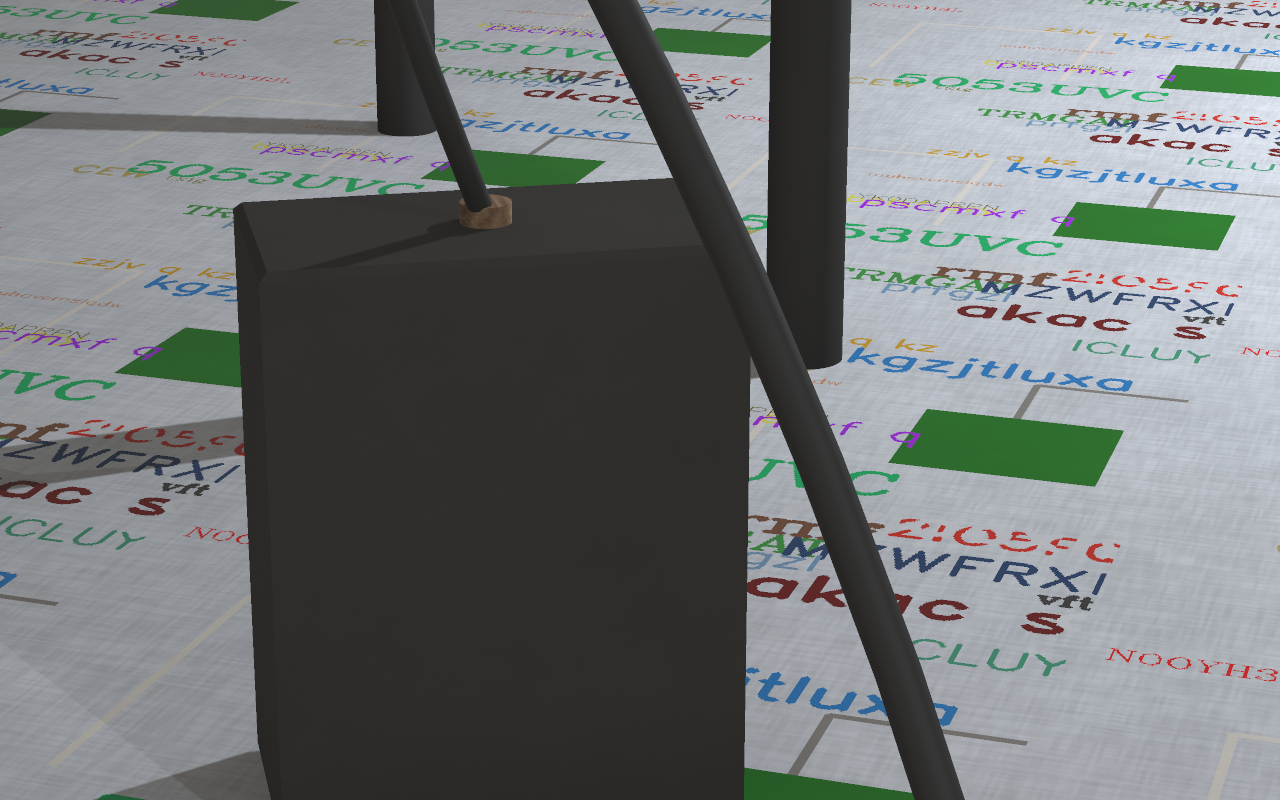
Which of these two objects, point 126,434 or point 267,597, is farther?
point 126,434

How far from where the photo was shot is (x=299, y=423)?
0.65 meters

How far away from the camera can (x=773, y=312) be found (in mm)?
361

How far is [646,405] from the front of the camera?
2.203 ft

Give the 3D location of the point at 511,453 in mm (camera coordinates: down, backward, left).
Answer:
(12, -668, 30)

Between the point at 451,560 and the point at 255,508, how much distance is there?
0.06 meters

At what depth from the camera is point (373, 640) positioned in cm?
67.5

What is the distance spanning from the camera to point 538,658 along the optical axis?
68.6cm

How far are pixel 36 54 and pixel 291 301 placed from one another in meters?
0.92

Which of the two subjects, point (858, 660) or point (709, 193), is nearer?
point (709, 193)

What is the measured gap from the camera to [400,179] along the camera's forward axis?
1284 millimetres

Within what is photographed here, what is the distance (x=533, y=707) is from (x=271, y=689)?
0.205 feet

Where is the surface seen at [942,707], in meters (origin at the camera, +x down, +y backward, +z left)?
(0.082, -0.771, -0.081)

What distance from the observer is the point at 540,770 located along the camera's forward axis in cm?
69.6

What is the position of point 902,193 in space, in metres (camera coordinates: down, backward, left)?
(-0.090, -1.263, -0.115)

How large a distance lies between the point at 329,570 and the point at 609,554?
0.07 metres

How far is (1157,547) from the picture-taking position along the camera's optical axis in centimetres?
87.8

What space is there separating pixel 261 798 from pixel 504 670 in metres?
0.08

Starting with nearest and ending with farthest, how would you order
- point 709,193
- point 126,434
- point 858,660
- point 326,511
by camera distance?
point 709,193
point 326,511
point 858,660
point 126,434

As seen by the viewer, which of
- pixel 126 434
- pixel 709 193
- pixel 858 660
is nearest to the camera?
pixel 709 193

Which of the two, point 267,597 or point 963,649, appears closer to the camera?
point 267,597

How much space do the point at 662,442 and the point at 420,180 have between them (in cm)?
62.5

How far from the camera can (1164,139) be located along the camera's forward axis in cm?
135.5
